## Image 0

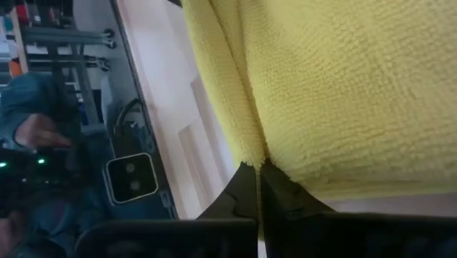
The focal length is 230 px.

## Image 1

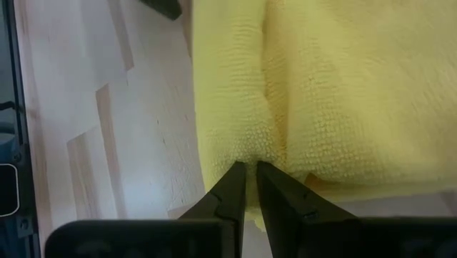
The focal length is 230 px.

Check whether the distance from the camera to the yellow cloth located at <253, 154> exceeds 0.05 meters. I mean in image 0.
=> yes
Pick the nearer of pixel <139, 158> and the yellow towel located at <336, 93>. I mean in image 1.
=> the yellow towel located at <336, 93>
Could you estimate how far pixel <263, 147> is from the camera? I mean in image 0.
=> 0.100 meters
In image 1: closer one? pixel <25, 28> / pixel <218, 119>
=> pixel <218, 119>
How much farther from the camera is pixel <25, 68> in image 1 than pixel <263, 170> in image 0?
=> 0.135 meters
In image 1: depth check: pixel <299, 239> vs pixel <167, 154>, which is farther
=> pixel <167, 154>
